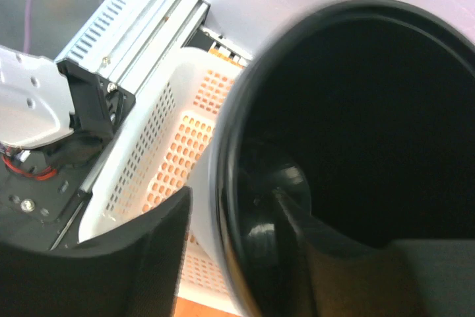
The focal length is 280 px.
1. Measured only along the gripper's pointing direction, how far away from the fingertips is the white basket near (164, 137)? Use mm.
197 millimetres
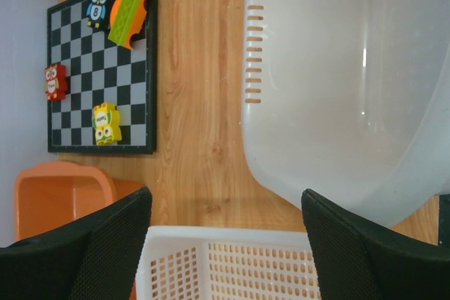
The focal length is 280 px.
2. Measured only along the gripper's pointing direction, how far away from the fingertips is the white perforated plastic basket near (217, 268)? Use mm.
60 millimetres
